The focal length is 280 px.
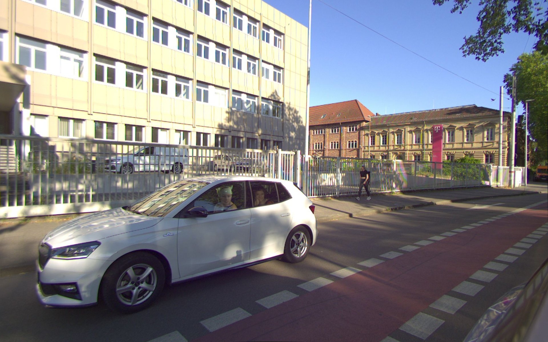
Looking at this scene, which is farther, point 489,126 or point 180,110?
point 489,126

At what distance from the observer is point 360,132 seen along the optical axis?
2440 inches

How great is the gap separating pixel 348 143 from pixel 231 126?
38.2 metres

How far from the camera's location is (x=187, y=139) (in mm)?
30081

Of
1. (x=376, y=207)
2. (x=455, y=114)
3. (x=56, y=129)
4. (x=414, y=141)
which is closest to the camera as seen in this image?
(x=376, y=207)

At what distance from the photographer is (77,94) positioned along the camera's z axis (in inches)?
879

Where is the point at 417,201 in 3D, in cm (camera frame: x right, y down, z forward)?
(690, 150, 1327)

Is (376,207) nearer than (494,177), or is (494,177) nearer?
(376,207)

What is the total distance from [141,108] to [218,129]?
849cm

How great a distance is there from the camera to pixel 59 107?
844 inches

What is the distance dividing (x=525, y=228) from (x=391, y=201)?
5448 mm

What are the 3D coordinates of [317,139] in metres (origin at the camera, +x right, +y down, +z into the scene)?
(11.67, -6.76, 69.51)

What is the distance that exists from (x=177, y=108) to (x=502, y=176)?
3142 cm

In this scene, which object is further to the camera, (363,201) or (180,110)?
(180,110)

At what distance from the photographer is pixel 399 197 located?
14.1 m

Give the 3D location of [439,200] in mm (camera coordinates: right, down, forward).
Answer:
(8304, 1532, 13892)

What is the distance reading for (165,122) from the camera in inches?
1078

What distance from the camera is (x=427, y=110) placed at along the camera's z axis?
56.2 meters

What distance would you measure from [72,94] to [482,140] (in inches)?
2204

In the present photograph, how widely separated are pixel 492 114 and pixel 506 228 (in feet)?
162

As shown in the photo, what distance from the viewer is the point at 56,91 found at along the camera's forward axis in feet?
70.2

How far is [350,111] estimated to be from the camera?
65.7m

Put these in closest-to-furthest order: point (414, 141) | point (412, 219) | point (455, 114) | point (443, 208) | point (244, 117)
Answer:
point (412, 219), point (443, 208), point (244, 117), point (455, 114), point (414, 141)
